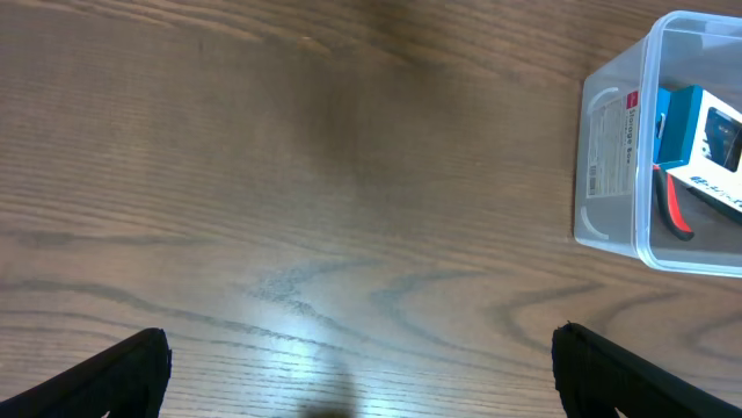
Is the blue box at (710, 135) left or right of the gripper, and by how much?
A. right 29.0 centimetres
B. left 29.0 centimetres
A
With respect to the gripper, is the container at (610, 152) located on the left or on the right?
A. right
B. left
A
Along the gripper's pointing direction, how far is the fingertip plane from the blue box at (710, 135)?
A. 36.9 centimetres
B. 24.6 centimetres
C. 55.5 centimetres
B
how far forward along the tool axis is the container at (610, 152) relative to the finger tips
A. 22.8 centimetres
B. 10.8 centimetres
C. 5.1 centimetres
A
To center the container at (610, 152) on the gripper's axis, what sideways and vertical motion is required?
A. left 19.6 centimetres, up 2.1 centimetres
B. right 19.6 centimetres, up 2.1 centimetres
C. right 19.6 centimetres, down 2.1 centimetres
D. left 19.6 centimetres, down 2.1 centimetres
C
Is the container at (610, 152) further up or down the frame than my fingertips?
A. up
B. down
A
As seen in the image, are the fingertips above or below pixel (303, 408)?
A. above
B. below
A
